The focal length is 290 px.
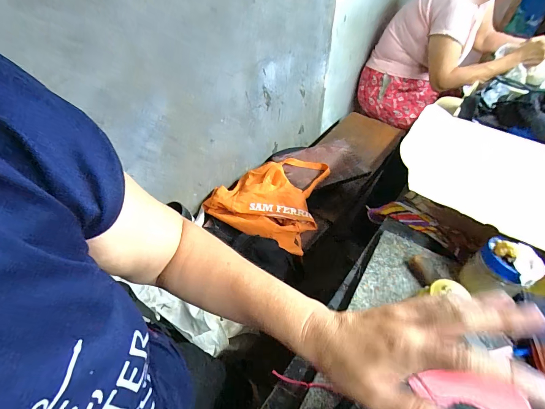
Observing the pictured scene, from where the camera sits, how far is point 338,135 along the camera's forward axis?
1.18 metres

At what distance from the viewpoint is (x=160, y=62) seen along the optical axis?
22.45 inches

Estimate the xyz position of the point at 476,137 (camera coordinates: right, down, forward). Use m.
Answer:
(0.413, -0.136, 0.583)

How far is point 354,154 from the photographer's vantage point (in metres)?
0.98

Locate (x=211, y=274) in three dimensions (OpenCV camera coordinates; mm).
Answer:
(-64, 73, 303)

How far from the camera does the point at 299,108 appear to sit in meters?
1.02

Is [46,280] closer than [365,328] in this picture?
Yes

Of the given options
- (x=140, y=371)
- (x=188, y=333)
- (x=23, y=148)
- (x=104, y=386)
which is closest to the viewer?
(x=23, y=148)

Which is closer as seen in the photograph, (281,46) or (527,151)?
(527,151)

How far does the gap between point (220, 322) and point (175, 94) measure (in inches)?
20.45

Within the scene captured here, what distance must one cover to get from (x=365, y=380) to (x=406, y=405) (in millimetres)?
28

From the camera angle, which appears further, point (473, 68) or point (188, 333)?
point (473, 68)

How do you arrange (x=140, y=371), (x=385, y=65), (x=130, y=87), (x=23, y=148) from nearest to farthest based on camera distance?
(x=23, y=148), (x=140, y=371), (x=130, y=87), (x=385, y=65)

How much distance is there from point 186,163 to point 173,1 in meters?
0.35

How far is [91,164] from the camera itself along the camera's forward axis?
181mm

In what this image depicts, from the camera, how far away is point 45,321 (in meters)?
0.16

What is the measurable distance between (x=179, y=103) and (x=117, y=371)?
553mm

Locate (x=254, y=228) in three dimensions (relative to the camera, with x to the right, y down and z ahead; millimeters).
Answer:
(-48, 62, 757)

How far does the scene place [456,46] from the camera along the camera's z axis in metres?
1.01

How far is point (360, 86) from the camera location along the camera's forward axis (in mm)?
1269

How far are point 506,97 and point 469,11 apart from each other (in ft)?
1.58

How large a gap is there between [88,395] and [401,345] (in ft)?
0.71

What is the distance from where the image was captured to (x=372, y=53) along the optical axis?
4.018 ft
